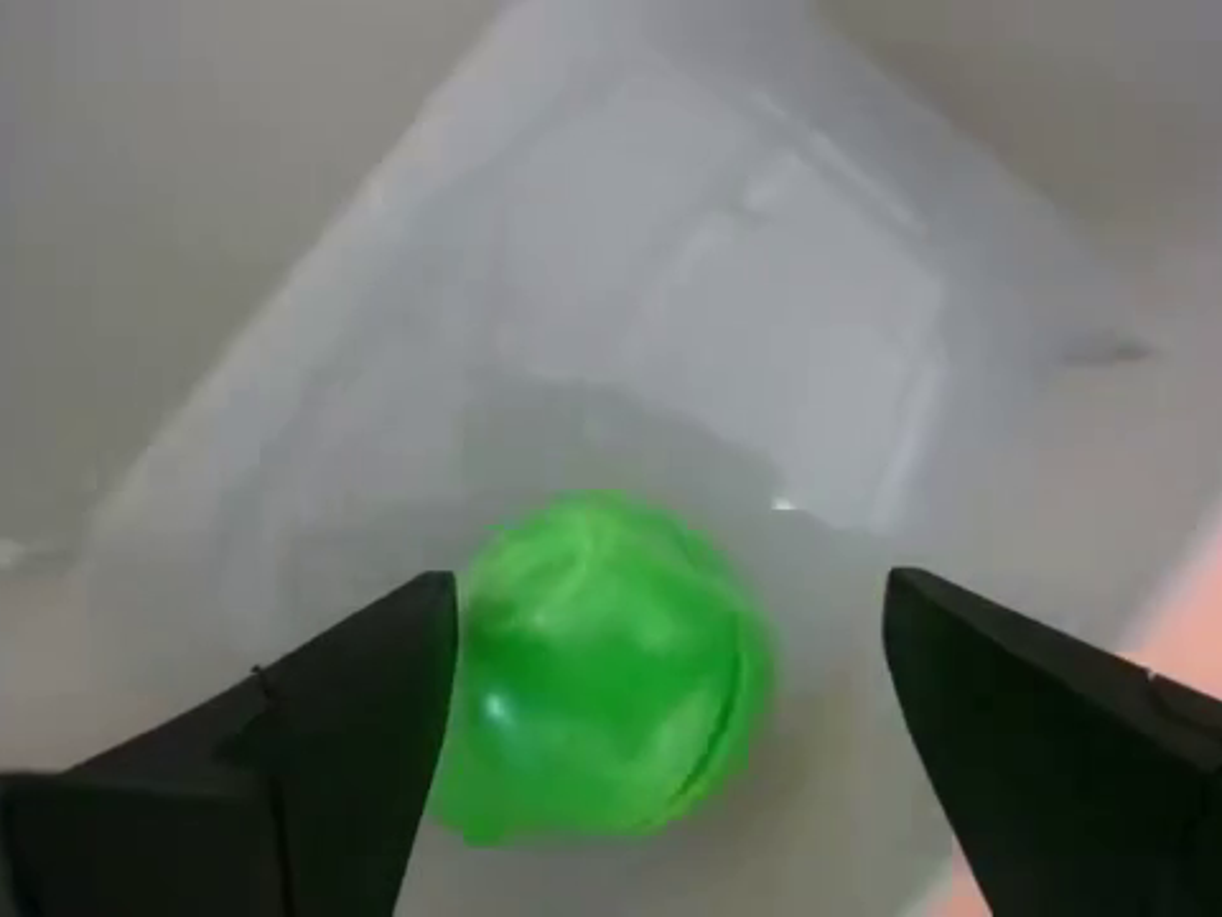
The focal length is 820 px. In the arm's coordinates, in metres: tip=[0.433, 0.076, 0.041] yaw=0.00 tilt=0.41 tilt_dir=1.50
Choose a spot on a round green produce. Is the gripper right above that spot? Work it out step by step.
Round green produce: at (599, 668)
Where the gripper would land: (664, 596)
Error right in the picture ≈ -0.010 m
Error up in the picture ≈ -0.009 m
Picture right, in the arm's axes = (cos(yaw), sin(yaw)) = (cos(0.00), sin(0.00)) = (1.000, 0.000)
Picture up, in the arm's axes = (-sin(yaw), cos(yaw)) = (0.000, 1.000)
Move = error right × picture right + error up × picture up = -0.010 × (1.000, 0.000) + (-0.009) × (0.000, 1.000) = (-0.010, -0.009) m
New position = tip + move = (0.433, 0.076) + (-0.010, -0.009) = (0.423, 0.067) m
Distance to move = √((-0.010)² + (-0.009)²) = 0.013 m
Lined up (within 0.02 m)? 0.013 < 0.02, so yes
